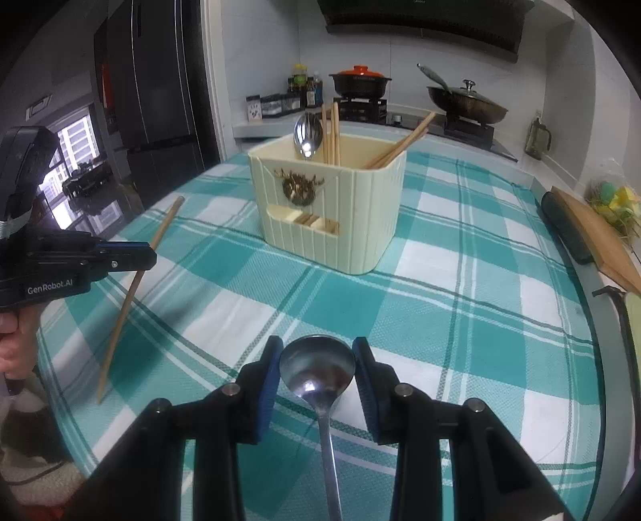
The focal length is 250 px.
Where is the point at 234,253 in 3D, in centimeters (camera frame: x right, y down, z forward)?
(-10.6, -3.0, 30.9)

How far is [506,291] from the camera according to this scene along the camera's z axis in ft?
0.79

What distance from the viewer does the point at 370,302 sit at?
0.804ft

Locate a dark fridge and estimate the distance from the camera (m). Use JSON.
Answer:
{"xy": [152, 100], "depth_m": 0.723}

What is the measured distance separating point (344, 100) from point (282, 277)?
863mm

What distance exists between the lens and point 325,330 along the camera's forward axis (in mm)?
225

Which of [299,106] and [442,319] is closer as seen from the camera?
[442,319]

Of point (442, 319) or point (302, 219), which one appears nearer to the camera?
point (442, 319)

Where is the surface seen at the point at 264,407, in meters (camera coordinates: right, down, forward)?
(-0.019, 0.049, 0.081)

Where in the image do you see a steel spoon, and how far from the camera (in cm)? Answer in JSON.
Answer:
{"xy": [317, 369], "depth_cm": 11.3}

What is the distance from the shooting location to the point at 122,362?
19.3 centimetres

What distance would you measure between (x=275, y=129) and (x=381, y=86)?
0.44 meters

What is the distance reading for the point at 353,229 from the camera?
229 mm

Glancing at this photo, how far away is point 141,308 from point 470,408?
32.4 centimetres

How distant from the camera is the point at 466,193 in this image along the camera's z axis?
0.42 meters

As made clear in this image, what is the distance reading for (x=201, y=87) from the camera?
605 mm

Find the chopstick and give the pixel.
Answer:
(130, 295)

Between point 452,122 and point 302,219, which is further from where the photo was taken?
point 452,122

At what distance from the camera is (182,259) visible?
308 millimetres

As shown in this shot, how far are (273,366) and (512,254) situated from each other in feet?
1.24
